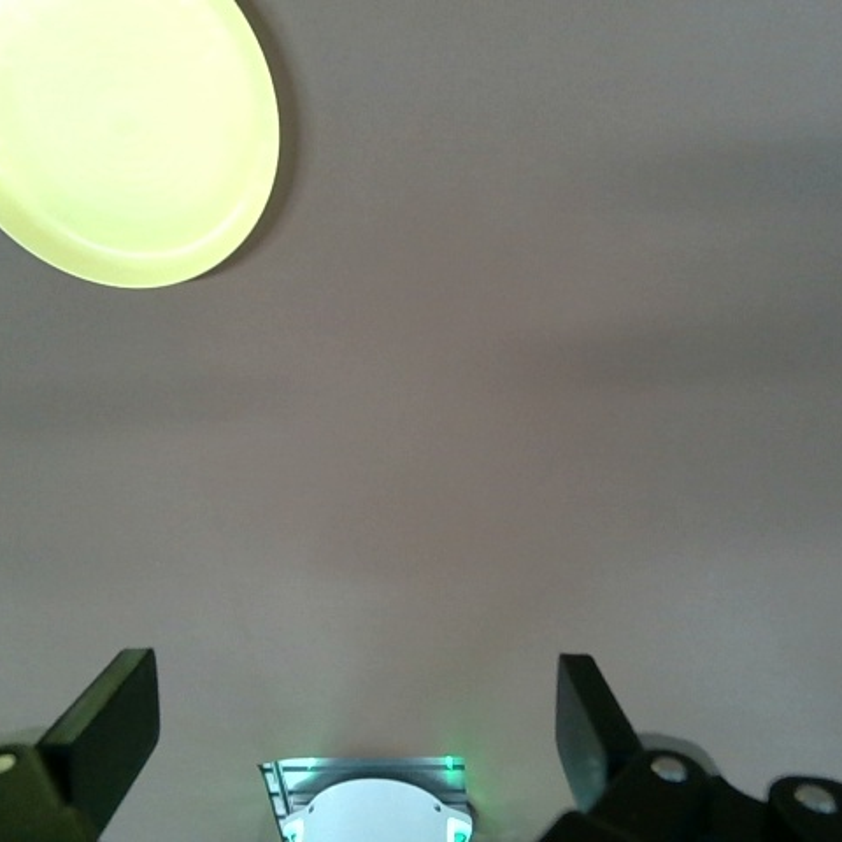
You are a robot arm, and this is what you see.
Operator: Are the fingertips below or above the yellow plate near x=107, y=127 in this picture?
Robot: Below.
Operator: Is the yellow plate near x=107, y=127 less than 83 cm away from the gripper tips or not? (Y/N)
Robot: Y.
